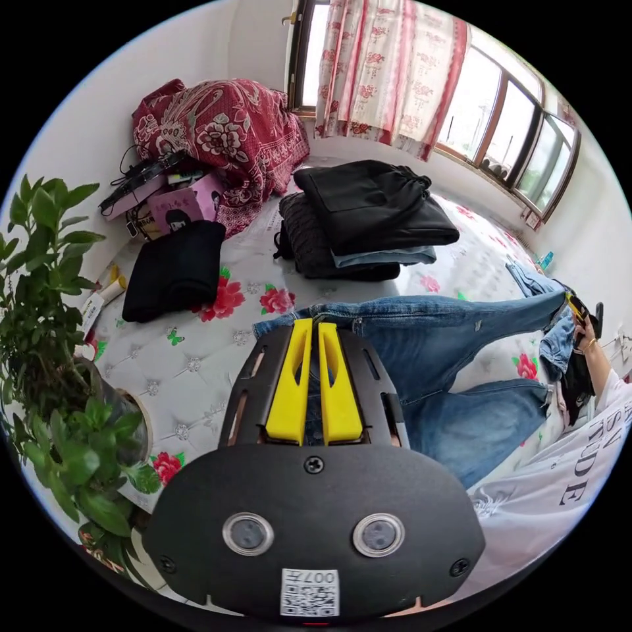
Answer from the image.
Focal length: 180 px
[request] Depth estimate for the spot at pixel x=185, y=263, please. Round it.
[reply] 35 centimetres.
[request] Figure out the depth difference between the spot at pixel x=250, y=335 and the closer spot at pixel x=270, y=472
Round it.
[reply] 34 centimetres.
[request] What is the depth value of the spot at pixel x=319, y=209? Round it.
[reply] 31 centimetres.
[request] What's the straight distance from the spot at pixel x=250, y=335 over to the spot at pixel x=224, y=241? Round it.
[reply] 37 centimetres.
